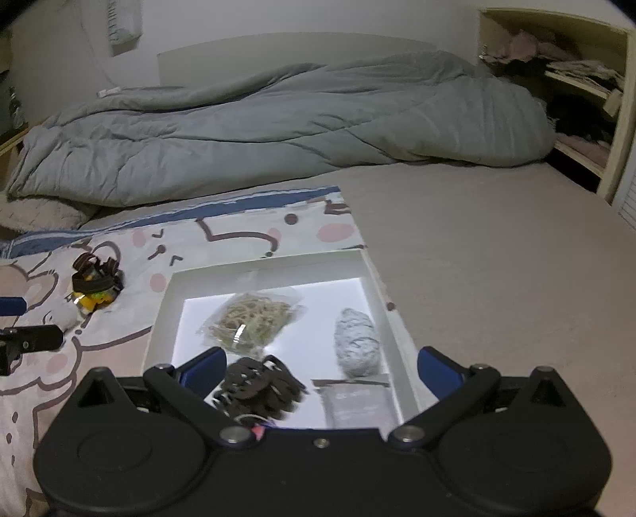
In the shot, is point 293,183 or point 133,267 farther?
point 293,183

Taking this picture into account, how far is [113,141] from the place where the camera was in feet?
2.06

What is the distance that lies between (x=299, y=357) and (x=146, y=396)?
26.8 centimetres

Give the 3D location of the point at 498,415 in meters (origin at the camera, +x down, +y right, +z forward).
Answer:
(0.033, 0.042, 0.056)

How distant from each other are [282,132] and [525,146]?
764 mm

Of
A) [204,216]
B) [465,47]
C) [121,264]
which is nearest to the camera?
[121,264]

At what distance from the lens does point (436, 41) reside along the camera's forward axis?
0.93 m

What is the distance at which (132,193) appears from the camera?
62.1cm

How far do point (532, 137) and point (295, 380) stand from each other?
101.6 cm

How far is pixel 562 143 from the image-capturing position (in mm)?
746

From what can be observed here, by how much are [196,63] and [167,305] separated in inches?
41.10

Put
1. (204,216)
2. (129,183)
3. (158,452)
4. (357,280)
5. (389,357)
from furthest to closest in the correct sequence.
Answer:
(129,183) > (204,216) > (357,280) > (389,357) > (158,452)

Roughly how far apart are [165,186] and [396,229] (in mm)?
549

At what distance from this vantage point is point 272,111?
0.68 metres

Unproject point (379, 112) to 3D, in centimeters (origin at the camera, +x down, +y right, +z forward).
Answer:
(-43.5, 14.7, 69.6)

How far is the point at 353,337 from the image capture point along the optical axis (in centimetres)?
30.3

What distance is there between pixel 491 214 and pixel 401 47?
90.0 centimetres

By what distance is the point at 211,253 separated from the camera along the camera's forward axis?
48.2 cm

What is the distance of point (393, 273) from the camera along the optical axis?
0.46m

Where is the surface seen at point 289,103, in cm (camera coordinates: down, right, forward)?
(-46.3, -9.3, 69.8)

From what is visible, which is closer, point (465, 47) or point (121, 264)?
point (121, 264)

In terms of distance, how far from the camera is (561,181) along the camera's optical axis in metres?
0.72

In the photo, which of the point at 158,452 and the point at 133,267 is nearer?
the point at 158,452
